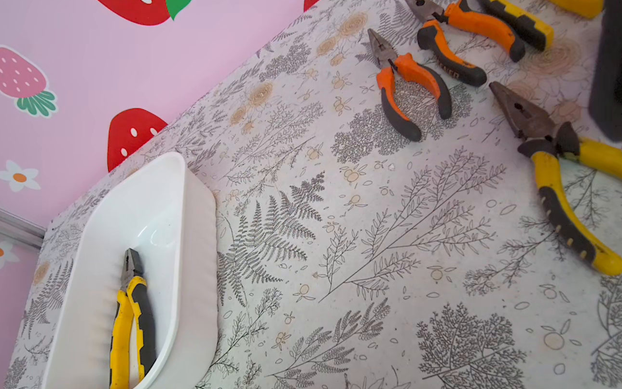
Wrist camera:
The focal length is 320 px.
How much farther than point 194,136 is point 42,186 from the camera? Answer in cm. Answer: 10.1
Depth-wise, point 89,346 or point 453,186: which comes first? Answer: point 453,186
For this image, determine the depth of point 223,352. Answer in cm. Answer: 27.4
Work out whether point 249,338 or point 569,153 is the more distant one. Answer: point 249,338
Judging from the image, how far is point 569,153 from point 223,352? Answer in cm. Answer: 29.3
